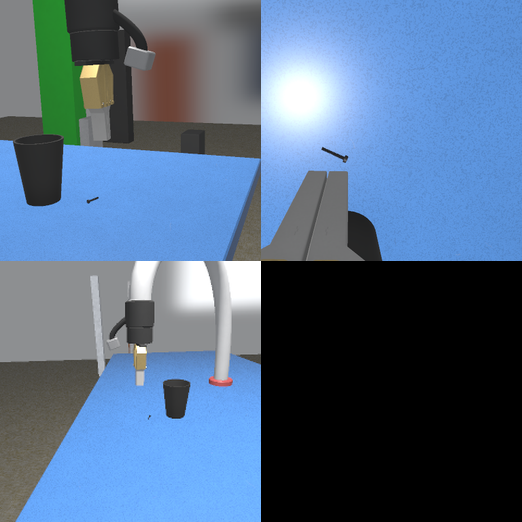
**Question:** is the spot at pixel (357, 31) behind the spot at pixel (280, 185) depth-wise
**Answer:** no

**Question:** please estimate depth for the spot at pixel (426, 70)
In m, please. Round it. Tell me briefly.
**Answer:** It's 0.19 m away.

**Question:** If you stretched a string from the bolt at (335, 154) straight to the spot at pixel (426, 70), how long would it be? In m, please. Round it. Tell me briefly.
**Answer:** Straight line: 0.09 m.

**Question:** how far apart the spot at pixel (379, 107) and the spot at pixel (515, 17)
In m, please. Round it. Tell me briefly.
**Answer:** About 0.11 m, straight-line.

